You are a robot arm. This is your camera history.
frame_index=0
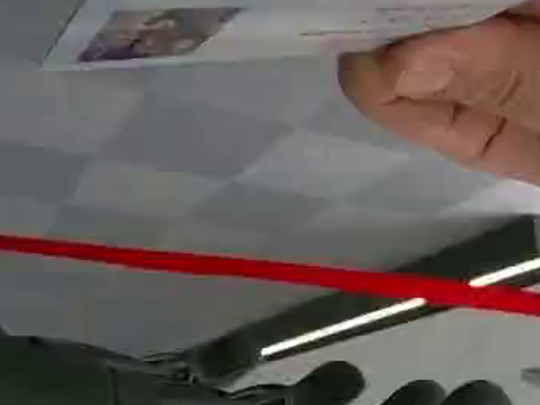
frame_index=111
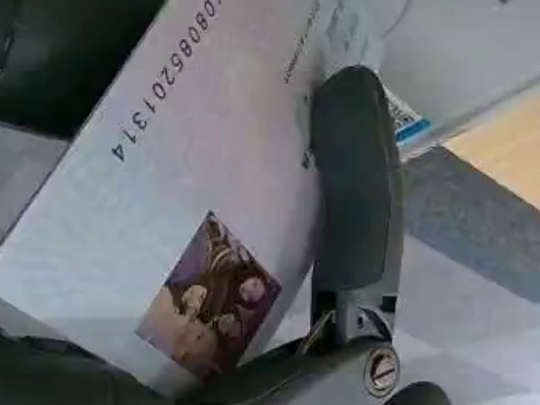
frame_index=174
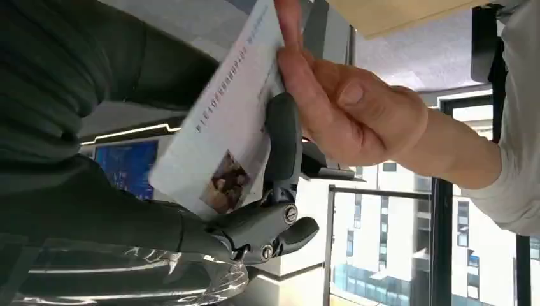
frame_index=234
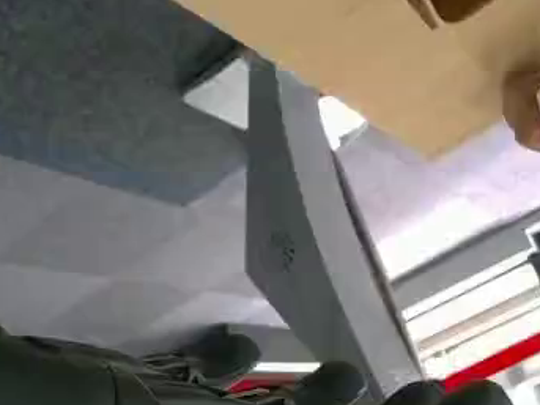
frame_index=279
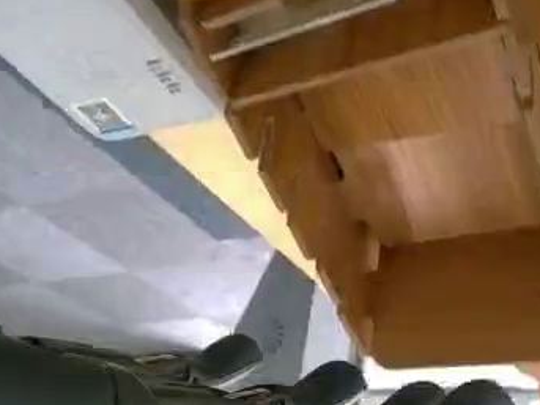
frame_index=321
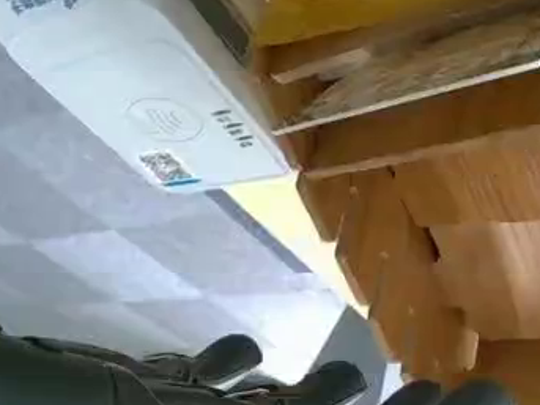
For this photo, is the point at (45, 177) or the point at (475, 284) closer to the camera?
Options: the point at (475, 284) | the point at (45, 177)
the point at (475, 284)
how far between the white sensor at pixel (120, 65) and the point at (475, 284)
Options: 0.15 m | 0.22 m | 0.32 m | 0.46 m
0.15 m
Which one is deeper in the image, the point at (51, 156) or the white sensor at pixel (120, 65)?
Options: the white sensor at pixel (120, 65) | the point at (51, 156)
the point at (51, 156)
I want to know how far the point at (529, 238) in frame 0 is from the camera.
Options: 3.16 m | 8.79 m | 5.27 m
3.16 m
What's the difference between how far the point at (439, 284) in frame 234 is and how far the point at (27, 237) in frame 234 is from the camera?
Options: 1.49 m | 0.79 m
1.49 m
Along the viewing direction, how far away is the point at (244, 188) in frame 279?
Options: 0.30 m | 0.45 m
0.45 m
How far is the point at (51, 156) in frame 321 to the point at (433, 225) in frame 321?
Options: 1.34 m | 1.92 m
1.92 m
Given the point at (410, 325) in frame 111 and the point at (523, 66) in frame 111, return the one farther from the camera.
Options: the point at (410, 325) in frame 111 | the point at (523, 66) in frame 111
the point at (410, 325) in frame 111
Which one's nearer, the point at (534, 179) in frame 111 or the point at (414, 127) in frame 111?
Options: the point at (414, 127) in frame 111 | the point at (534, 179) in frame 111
the point at (414, 127) in frame 111
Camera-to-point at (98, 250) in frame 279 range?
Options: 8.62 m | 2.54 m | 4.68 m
2.54 m
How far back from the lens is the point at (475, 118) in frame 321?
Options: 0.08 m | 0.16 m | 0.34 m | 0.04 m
0.16 m
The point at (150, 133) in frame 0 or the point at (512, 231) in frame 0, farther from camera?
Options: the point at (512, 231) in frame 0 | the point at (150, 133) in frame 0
the point at (512, 231) in frame 0
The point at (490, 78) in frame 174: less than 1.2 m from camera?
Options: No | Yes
Yes
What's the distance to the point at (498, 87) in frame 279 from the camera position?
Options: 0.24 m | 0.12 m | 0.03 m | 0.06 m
0.24 m
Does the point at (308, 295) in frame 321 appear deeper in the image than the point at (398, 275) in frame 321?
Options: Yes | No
Yes
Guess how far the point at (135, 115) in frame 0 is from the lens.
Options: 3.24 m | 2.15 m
2.15 m
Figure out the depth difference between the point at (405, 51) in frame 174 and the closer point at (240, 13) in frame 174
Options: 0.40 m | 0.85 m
0.40 m
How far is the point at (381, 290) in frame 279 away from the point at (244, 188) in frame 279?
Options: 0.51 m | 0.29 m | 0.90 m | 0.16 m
0.16 m
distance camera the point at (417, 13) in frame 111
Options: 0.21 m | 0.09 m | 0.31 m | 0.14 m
0.14 m
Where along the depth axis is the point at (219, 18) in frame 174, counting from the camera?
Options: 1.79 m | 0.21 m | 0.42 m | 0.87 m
1.79 m
